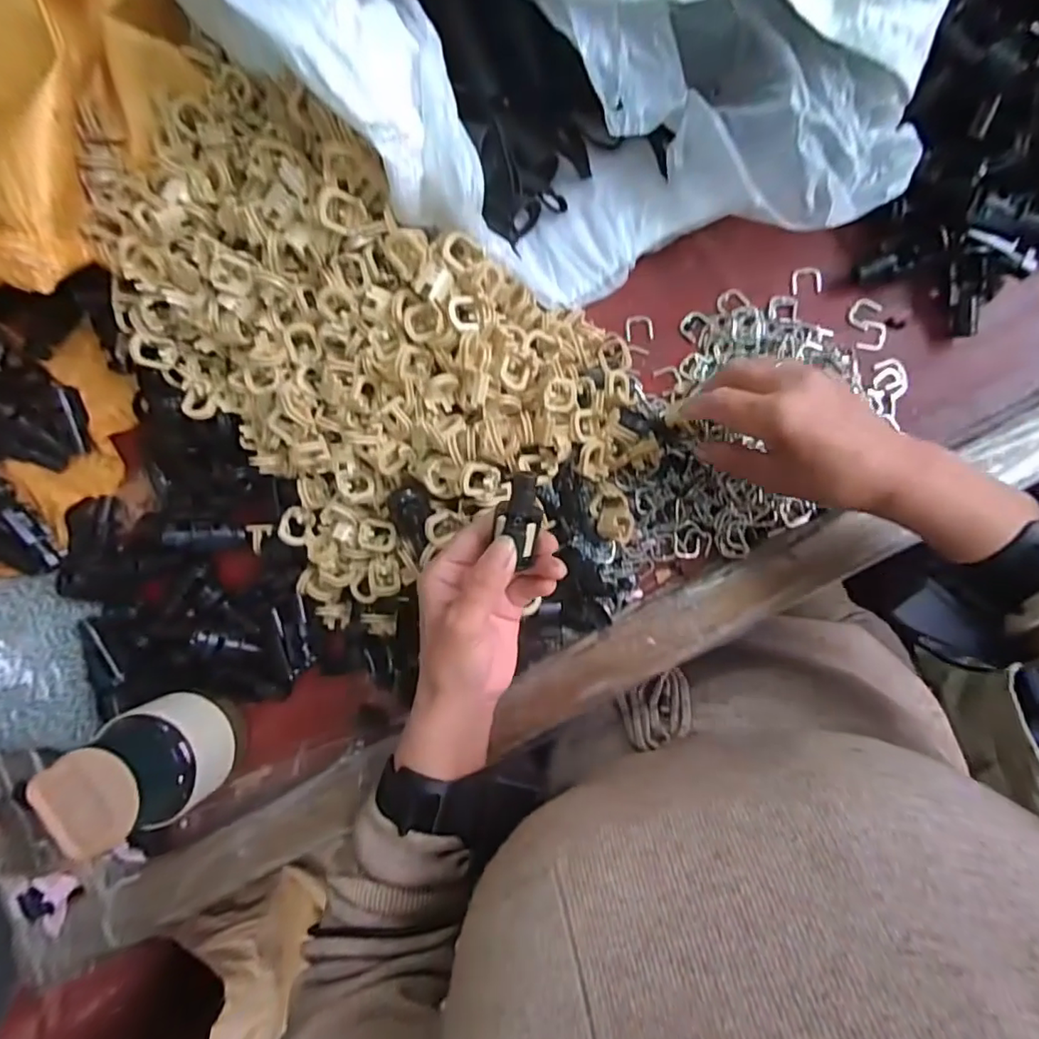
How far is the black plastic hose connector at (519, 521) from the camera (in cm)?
29.6
